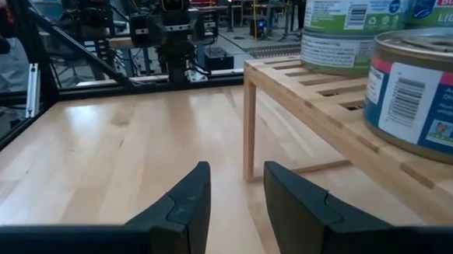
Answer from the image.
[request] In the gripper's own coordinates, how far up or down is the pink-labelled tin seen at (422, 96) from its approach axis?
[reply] Go 33 mm up.
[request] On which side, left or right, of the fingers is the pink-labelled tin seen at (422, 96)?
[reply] Hmm, right.
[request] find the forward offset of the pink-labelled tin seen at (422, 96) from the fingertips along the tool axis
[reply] 11 mm.
